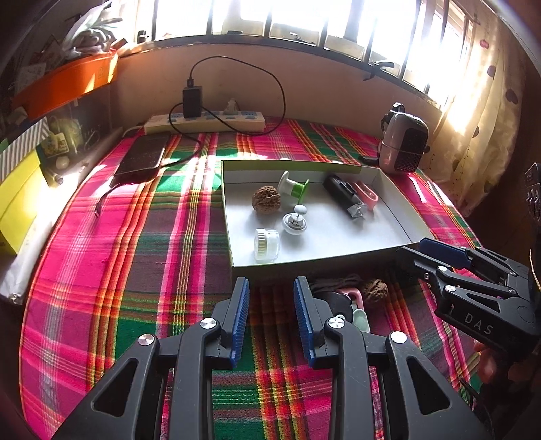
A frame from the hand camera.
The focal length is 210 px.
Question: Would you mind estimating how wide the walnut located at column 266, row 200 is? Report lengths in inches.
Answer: 1.2 in

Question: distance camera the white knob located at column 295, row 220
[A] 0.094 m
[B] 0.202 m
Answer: [B]

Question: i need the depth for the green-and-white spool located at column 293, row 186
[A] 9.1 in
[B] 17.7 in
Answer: [A]

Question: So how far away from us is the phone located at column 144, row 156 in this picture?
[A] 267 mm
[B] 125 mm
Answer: [A]

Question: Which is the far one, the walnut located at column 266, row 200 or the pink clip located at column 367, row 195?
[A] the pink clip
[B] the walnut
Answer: [A]

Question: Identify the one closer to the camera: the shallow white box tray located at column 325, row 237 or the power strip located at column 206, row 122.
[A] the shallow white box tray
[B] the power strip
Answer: [A]

